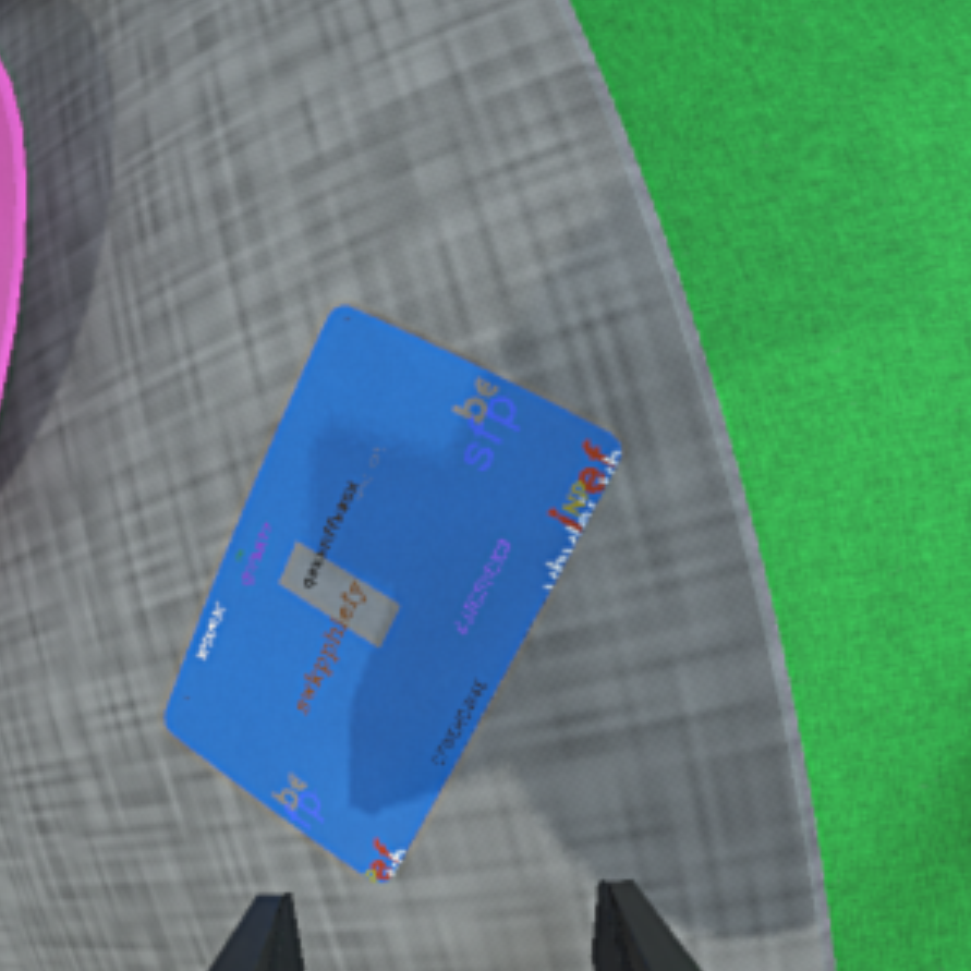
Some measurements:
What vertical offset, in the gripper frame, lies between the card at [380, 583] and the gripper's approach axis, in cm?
Nudge it 4.3 centimeters up.
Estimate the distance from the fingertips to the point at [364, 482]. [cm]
About 7.1 centimeters from the point at [364, 482].
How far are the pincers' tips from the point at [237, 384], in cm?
Estimated at 9.8 centimeters.
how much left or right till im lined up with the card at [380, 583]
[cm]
Looks like 1.0 centimeters to the left.
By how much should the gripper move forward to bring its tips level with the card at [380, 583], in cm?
Estimated 3.3 centimeters.
